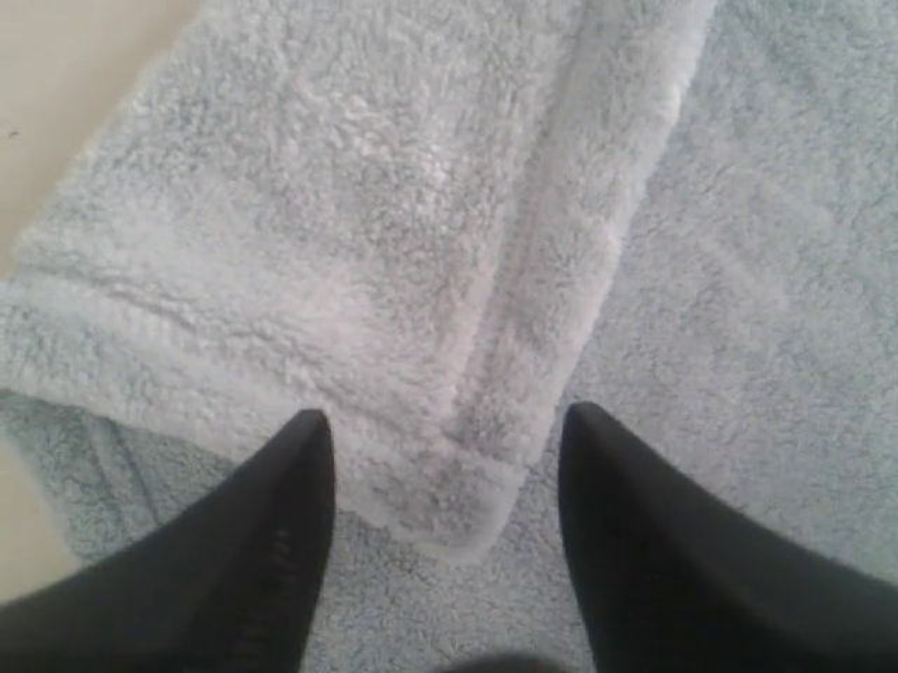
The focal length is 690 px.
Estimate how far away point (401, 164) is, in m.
0.142
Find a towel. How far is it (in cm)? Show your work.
Pixel: (354, 209)
Endpoints: (127, 104), (606, 291)
Apparent size = √((606 − 127)² + (291 − 104)²) = 514 px
Physical size ≈ 10.5 cm
Distance = focal length × physical size ÷ apparent size = 690 × 10.5 ÷ 514 = 14.1 cm
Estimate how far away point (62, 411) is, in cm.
15.8
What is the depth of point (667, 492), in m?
0.086
